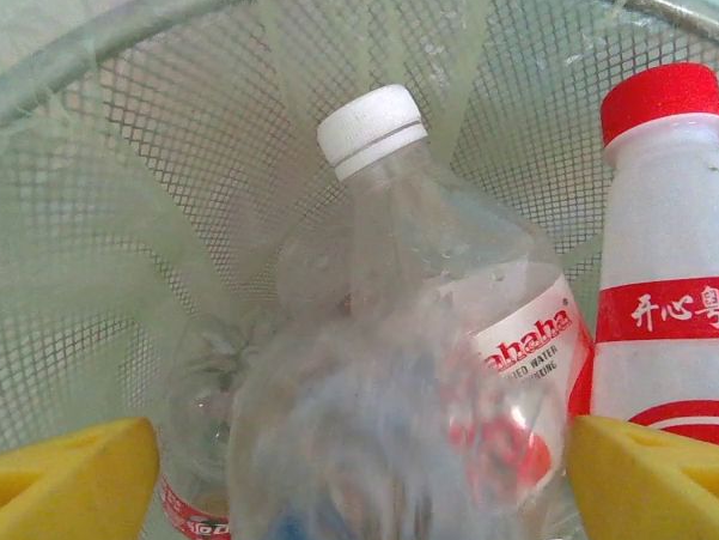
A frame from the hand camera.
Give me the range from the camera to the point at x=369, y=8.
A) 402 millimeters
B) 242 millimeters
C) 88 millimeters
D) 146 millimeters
D
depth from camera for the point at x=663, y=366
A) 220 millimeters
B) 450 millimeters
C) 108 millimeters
C
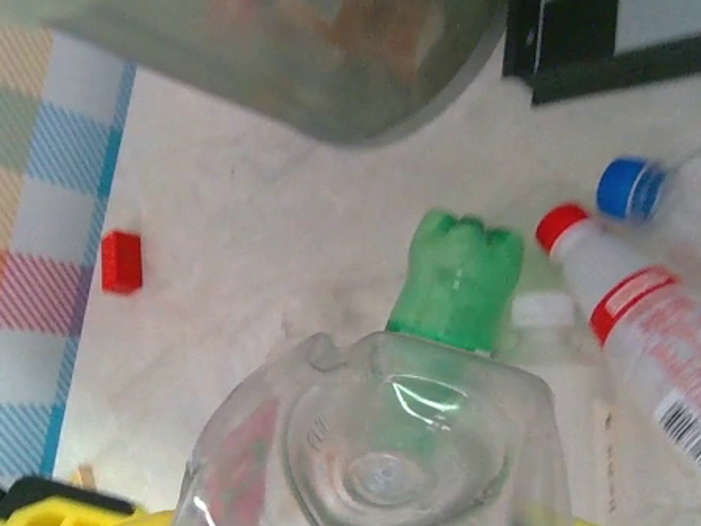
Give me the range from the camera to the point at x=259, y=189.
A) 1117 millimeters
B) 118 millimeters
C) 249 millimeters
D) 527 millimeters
D
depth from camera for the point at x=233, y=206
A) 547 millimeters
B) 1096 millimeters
A
